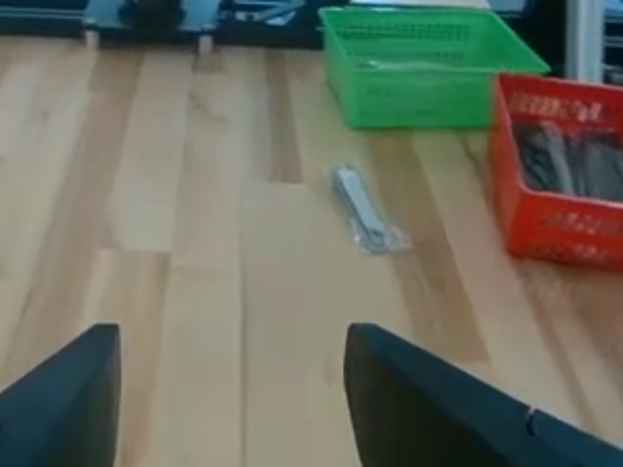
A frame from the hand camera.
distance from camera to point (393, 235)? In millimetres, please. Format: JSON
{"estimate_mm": 451}

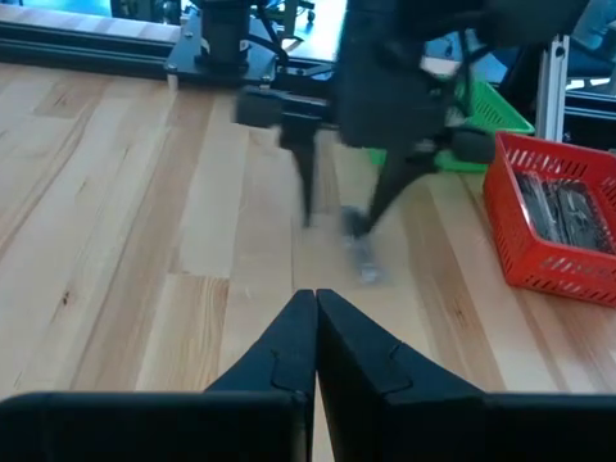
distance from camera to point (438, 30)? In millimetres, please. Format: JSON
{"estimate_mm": 233}

